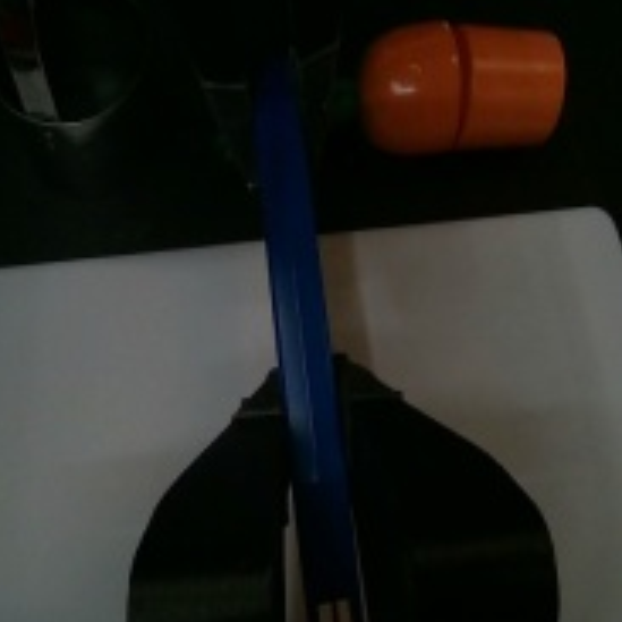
the spot at (x=501, y=559)-to-spot at (x=327, y=457) depth gap:
1.7 in
the spot at (x=501, y=552) camera range:
2.8 in
direct distance the spot at (x=117, y=576)–the spot at (x=327, y=457):
2.6 in
closer to camera (the spot at (x=144, y=579) vs the spot at (x=117, y=576)):
The spot at (x=144, y=579)
the spot at (x=501, y=552)–the spot at (x=569, y=555) distance:
3.7 in
Euclidean the spot at (x=487, y=548)–the spot at (x=144, y=579):
1.8 in
